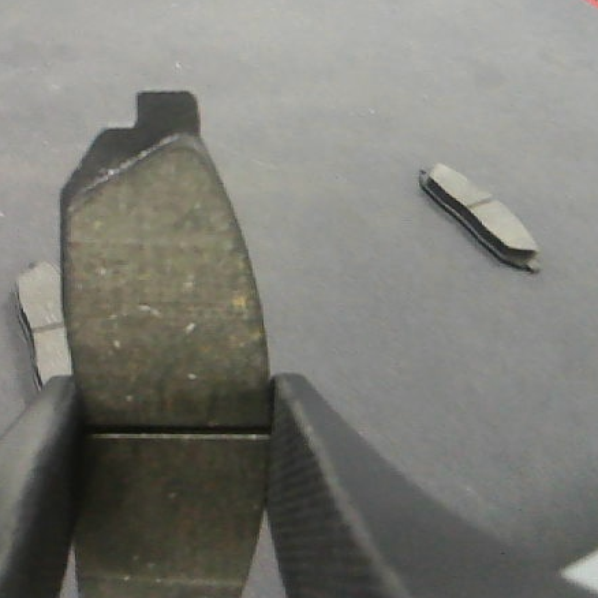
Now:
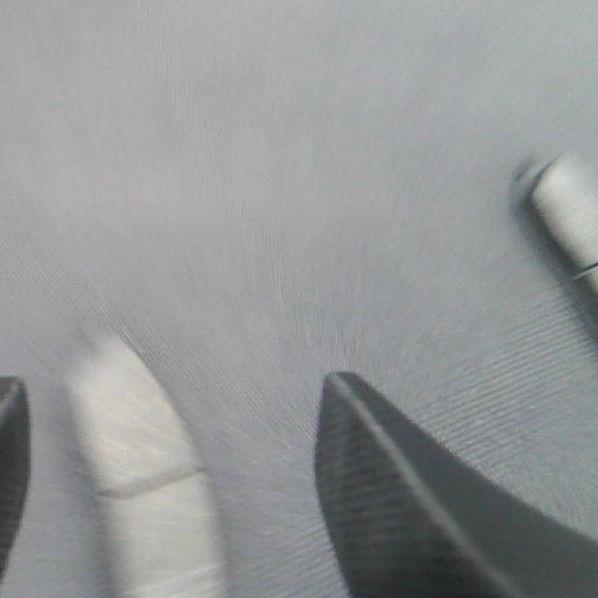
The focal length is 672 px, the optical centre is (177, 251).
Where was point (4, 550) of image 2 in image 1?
on the gripper
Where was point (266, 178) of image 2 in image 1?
[272, 171]
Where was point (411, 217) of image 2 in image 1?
[360, 189]
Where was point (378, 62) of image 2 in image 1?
[330, 122]
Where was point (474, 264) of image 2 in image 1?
[402, 209]
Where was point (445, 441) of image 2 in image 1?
[396, 287]
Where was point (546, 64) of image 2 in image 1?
[432, 123]
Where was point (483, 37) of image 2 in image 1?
[392, 111]
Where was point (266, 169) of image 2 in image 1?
[271, 168]
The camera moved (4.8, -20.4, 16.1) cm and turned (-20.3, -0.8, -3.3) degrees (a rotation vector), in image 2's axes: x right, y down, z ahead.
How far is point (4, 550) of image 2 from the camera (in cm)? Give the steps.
Match in image 1: it moves with the camera, so can't triangulate
Estimated depth ~ 10.5 cm
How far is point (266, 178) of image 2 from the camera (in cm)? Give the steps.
Match in image 1: (272, 171)
Lens distortion: small
With the camera's turn undone = (272, 171) rotated by (20.3, 0.8, 3.3) degrees = (305, -86)
Shift in y = -86 - 178 = -264 px
Pixels from centre = -86 - 251 = -337 px
Depth = (focal length * move down - pixels from centre * move ahead) / shift = (672 * (-20.4) - (-337) * 16.1) / (-264) = (-13708.8 - (-5425.7)) / (-264) = -8283.1 / (-264) = 31.4 cm
